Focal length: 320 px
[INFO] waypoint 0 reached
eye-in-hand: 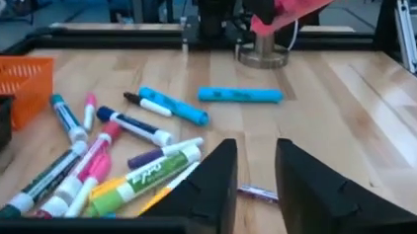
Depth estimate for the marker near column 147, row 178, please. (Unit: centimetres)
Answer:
30.9 cm.
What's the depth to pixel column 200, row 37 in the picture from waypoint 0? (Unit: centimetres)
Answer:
64.2 cm.
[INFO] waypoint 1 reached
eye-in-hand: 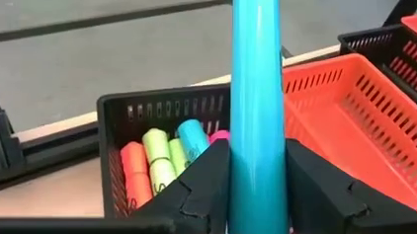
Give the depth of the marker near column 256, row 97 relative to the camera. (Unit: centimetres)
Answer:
10.0 cm.
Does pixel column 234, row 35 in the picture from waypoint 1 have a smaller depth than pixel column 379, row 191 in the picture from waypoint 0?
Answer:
Yes.
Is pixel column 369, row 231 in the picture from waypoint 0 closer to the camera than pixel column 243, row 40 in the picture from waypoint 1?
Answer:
Yes.
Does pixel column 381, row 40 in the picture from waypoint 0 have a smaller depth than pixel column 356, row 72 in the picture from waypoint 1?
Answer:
No.
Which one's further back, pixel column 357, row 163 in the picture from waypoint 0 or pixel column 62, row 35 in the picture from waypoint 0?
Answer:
Pixel column 62, row 35 in the picture from waypoint 0.
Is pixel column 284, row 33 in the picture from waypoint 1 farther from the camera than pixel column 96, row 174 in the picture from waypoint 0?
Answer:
Yes.
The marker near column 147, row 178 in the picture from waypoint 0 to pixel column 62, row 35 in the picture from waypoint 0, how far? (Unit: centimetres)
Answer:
50.3 cm.
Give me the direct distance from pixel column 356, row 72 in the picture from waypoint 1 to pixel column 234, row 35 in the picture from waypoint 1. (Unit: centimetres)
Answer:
23.2 cm.
